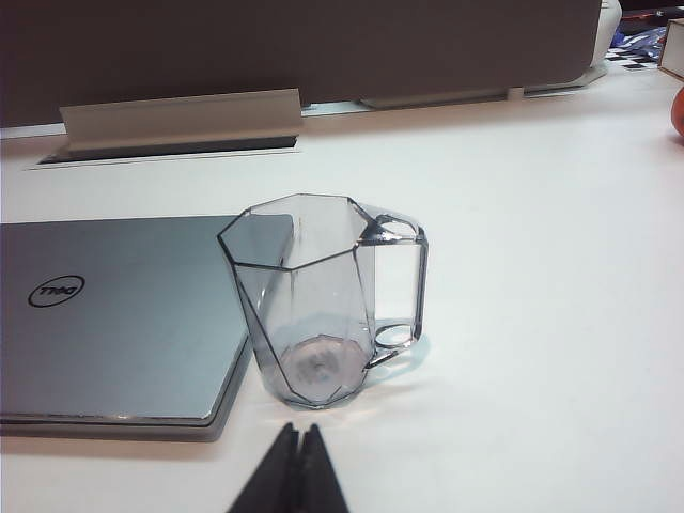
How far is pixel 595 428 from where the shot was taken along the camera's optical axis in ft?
0.825

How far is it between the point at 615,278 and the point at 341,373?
221 mm

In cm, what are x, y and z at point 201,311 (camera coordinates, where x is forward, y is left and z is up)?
(33.4, 10.1, -3.9)

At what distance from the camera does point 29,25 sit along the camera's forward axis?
0.685 metres

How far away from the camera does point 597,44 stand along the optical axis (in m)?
0.740

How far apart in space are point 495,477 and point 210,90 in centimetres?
66.7

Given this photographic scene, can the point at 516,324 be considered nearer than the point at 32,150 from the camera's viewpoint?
Yes

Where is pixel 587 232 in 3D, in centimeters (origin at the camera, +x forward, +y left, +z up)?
(40.9, -20.0, 1.9)

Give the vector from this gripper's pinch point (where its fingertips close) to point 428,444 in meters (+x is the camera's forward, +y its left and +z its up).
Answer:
(0.157, -0.050, -0.061)

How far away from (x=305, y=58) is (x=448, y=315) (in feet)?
1.636

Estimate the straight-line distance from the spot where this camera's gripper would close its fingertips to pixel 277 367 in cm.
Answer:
17.2

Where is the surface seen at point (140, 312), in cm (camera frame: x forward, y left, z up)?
(34.0, 14.4, -4.0)

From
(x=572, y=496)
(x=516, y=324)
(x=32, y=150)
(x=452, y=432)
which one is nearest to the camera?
(x=572, y=496)

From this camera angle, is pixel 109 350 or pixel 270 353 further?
pixel 109 350

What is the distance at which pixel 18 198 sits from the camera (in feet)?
1.937

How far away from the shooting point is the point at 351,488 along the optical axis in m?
0.236

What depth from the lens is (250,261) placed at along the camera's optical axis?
0.276 metres

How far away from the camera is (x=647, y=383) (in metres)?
0.272

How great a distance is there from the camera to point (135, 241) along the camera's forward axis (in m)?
0.428

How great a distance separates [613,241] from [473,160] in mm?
200

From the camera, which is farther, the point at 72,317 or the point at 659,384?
the point at 72,317

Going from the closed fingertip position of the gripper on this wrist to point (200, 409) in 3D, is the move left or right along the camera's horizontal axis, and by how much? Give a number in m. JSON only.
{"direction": "left", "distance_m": 0.070}

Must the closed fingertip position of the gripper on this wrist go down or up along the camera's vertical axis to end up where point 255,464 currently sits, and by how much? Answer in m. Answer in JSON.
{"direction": "down", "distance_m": 0.071}

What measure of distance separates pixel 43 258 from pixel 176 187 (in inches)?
7.31

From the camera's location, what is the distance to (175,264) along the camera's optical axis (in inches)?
15.31

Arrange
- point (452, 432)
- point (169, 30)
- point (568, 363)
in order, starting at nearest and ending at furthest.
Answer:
point (452, 432) → point (568, 363) → point (169, 30)

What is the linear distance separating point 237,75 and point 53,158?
29.1 centimetres
